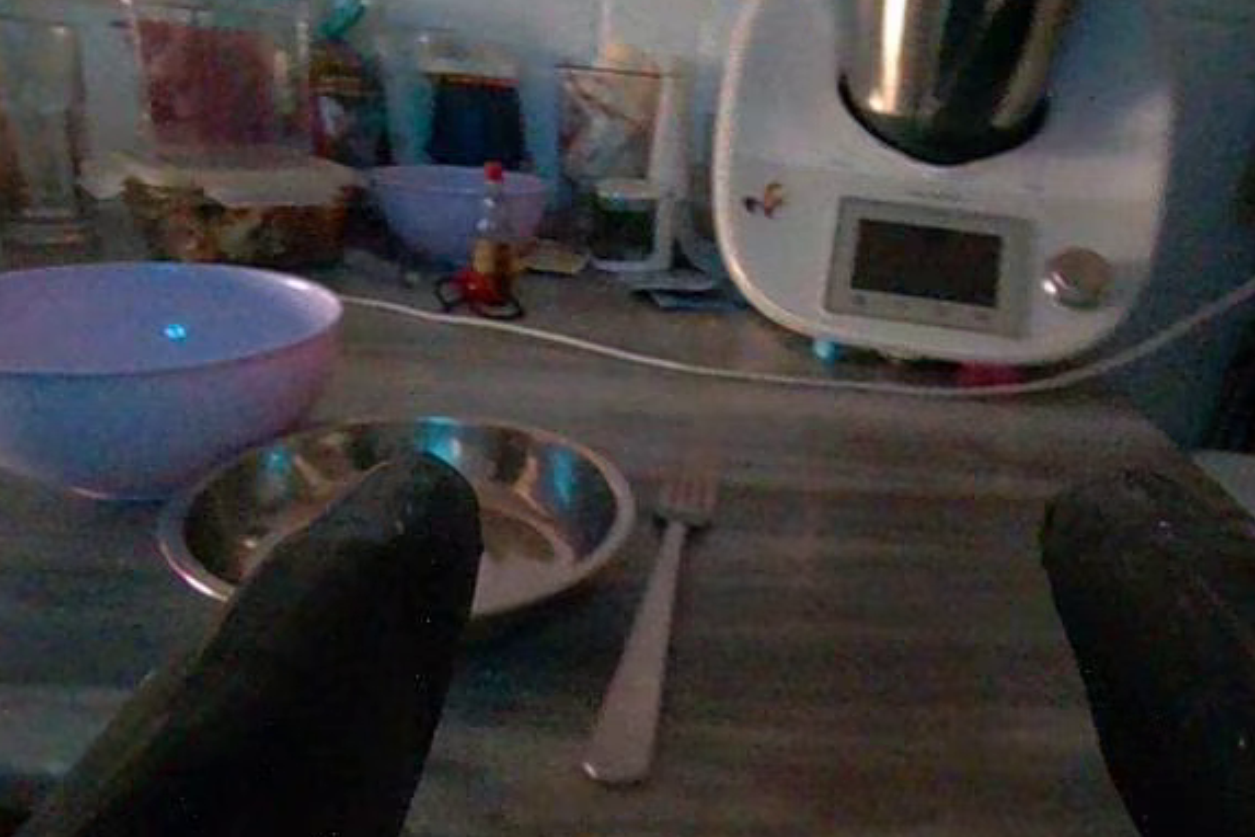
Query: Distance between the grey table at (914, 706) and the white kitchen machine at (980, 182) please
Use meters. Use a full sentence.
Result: Measured in 3D, the distance from the grey table at (914, 706) to the white kitchen machine at (980, 182) is 0.413 m.
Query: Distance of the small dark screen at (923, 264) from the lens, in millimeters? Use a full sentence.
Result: The small dark screen at (923, 264) lies at roughly 545 mm from the camera.
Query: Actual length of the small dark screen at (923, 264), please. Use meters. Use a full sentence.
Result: The estimated length of the small dark screen at (923, 264) is 0.087 m.
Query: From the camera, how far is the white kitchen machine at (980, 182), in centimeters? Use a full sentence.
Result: The distance from the camera to the white kitchen machine at (980, 182) is 56.0 cm.
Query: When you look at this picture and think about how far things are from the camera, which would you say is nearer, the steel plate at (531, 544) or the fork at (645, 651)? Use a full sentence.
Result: Between the steel plate at (531, 544) and the fork at (645, 651), the lens is nearest to the fork.
